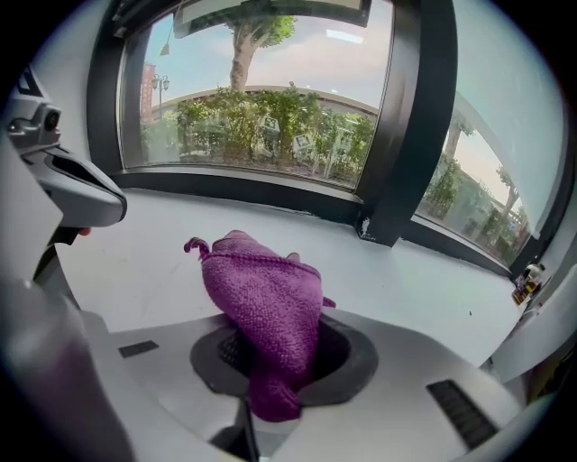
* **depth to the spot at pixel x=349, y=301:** 136 mm
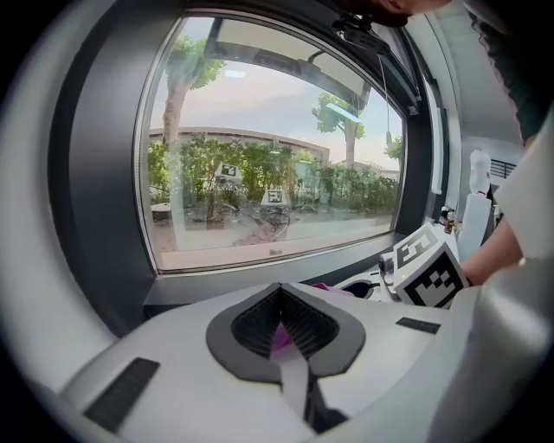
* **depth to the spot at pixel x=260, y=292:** 88 mm
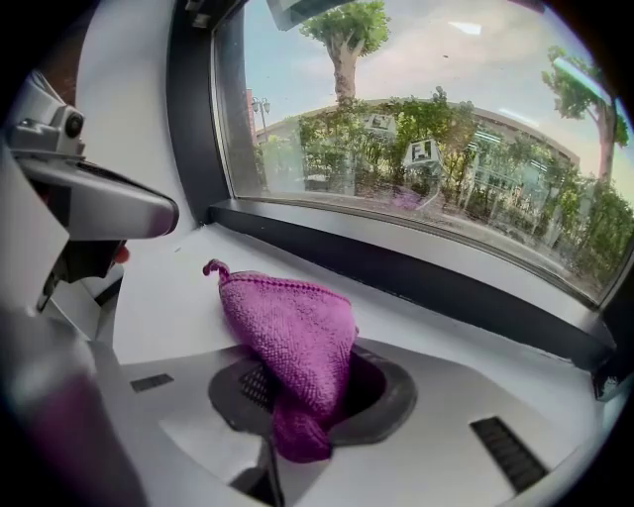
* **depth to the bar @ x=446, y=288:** 109 mm
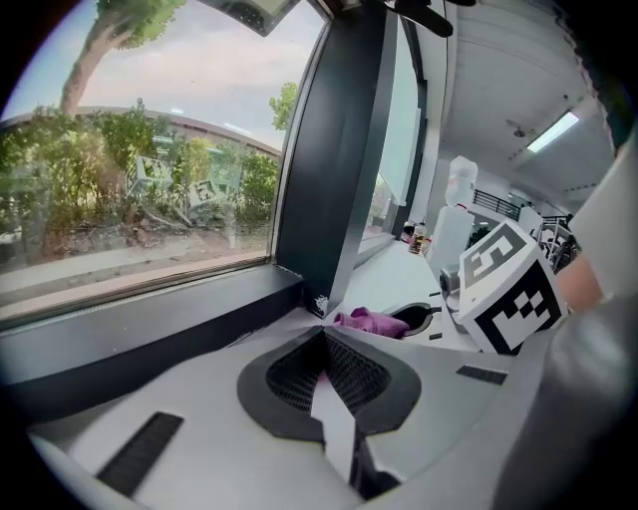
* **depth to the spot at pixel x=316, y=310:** 225 mm
